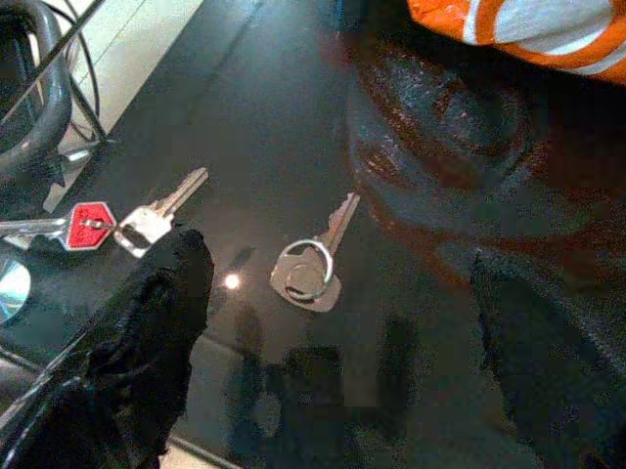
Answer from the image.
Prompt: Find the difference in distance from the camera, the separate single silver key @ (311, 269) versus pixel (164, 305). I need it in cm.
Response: The distance from the camera to the separate single silver key @ (311, 269) minus the distance to pixel (164, 305) comes out to 7.3 cm.

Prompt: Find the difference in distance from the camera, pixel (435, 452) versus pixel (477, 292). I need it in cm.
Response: The distance from the camera to pixel (435, 452) minus the distance to pixel (477, 292) comes out to 2.9 cm.

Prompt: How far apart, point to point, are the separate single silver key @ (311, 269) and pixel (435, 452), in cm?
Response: A string stretched from the separate single silver key @ (311, 269) to pixel (435, 452) would measure 7.4 cm.

